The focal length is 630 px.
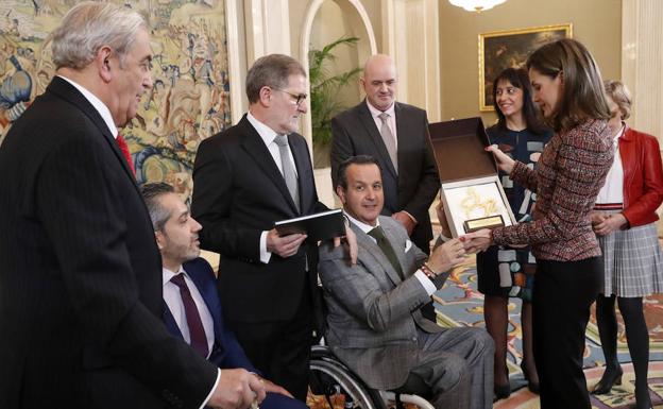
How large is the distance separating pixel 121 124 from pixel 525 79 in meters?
2.61

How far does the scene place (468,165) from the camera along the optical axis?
2.98m

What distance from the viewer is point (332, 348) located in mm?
2650

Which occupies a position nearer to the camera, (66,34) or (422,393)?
(66,34)

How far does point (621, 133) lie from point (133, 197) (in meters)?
2.82

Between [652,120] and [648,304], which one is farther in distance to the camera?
[652,120]

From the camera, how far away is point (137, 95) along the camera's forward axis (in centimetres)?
153

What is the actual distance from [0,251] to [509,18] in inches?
395

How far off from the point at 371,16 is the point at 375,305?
7.30 m

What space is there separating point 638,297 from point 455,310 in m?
2.22

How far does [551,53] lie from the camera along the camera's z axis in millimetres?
2410

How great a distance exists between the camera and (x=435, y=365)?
260 cm

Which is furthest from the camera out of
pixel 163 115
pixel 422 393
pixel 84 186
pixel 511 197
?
pixel 163 115

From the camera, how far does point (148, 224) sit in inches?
58.3

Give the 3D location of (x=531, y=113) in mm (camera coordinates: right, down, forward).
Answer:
(1150, -525, 3592)

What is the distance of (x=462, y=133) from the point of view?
3064mm

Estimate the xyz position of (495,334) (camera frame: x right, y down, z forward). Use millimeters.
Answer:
(963, 761, 3672)

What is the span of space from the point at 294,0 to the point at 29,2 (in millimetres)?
3679

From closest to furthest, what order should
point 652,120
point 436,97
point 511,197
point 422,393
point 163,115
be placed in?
point 422,393
point 511,197
point 163,115
point 652,120
point 436,97

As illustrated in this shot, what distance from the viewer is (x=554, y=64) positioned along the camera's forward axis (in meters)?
2.39

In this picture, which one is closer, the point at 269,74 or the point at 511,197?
the point at 269,74

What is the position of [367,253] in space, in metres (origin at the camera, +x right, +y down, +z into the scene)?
(0.16, 0.21, 2.73)

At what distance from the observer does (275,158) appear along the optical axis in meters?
2.77
